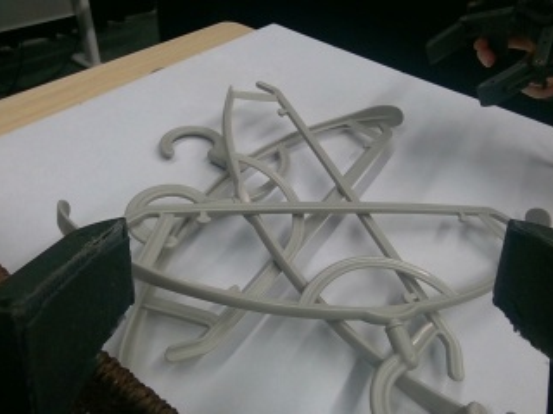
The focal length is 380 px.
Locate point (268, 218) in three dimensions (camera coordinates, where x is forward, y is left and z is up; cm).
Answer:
(33.6, 0.7, -1.0)

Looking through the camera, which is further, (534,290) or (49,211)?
(49,211)

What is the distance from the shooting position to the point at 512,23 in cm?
34.5

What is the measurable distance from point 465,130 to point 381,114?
0.129 m

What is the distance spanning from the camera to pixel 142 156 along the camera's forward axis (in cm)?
37.5

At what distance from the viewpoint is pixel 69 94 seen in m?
0.477

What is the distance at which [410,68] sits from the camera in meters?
0.666

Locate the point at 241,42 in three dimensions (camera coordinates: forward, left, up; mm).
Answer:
(601, 57, 265)

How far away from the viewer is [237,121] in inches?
17.43

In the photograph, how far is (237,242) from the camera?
31.3cm

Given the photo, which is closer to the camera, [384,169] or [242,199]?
[242,199]

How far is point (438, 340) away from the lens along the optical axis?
0.272 meters

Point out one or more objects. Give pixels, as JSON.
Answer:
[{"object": "hangers", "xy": [303, 250]}]

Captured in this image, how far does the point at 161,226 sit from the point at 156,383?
9.8cm

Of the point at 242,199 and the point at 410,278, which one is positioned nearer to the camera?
the point at 410,278

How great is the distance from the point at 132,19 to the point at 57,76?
75.4 centimetres

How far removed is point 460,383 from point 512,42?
1.030 feet

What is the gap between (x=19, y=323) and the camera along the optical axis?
52 mm
